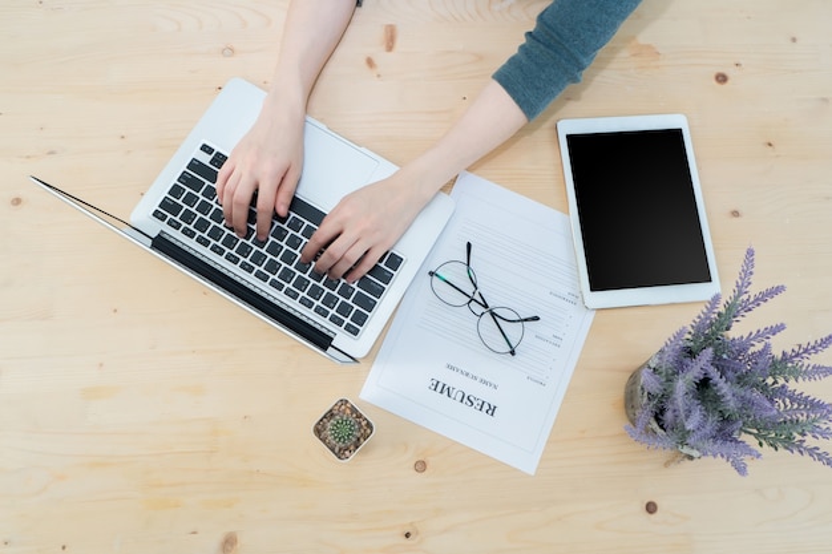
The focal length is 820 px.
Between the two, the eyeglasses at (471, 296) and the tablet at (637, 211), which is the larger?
The tablet wins.
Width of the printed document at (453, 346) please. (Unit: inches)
About 8.5 inches.
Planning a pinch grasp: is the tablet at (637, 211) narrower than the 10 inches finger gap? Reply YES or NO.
YES
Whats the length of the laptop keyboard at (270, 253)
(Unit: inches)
Probably 10.8 inches.
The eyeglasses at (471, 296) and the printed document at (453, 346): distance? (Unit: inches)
I'd say 2.4 inches.
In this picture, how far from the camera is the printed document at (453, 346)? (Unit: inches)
37.5 inches, roughly.
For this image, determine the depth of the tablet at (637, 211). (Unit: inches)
The tablet at (637, 211) sits about 38.4 inches away.
